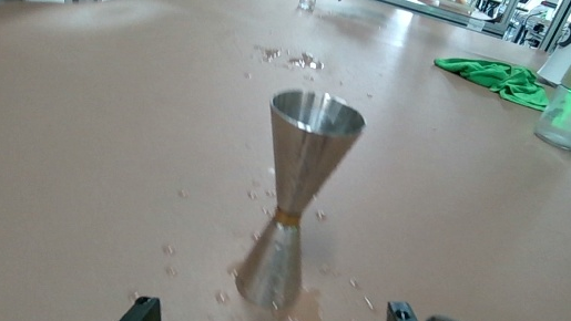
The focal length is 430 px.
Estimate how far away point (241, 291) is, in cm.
25.2
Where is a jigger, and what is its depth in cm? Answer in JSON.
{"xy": [303, 194], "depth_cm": 21.9}
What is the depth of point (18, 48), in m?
0.479
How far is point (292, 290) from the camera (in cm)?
25.6
